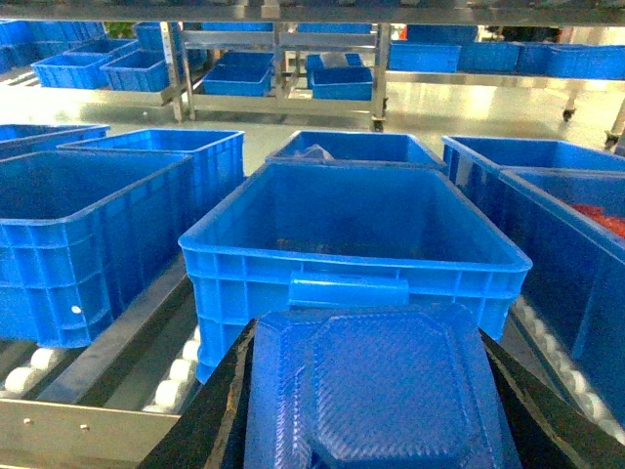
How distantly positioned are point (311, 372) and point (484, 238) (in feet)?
1.334

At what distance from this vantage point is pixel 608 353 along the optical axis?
1.380 ft

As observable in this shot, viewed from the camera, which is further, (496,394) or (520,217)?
(520,217)

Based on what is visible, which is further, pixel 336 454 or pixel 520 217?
pixel 520 217

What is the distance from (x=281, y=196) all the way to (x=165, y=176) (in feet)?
0.690

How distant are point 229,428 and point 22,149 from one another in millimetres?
1106

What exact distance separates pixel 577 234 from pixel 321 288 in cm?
34.1

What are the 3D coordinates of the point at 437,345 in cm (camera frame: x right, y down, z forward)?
(2.1, 1.9, 7.1)

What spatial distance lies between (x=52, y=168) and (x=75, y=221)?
50.2 centimetres

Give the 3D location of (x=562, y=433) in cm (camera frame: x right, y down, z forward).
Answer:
(3.8, 3.0, 6.1)

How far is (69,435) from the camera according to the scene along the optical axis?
1.215ft

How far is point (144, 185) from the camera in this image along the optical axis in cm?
57.8

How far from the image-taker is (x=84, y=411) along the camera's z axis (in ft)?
1.201

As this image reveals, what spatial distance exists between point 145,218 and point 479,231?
469 millimetres

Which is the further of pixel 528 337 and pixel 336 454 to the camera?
pixel 528 337

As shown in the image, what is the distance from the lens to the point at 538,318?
568mm

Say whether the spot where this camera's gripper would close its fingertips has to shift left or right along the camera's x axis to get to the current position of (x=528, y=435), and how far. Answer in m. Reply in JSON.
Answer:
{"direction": "right", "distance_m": 0.026}

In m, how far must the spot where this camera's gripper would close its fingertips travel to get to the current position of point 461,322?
0.031

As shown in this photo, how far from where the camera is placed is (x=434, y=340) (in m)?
0.072

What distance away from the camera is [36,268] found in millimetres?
423

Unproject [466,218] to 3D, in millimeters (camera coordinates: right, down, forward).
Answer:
(185, -32, 501)

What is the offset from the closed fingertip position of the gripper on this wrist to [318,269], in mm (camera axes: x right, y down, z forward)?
(-11, 0, 242)

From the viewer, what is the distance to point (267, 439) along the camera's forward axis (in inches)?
2.50

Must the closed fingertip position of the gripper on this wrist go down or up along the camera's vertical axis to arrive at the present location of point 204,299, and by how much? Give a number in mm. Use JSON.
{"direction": "down", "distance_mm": 31}

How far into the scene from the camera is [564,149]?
3.534ft

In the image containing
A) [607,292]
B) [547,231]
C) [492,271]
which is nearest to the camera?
[492,271]

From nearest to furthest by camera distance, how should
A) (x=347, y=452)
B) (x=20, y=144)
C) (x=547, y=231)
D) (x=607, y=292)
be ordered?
(x=347, y=452)
(x=607, y=292)
(x=547, y=231)
(x=20, y=144)
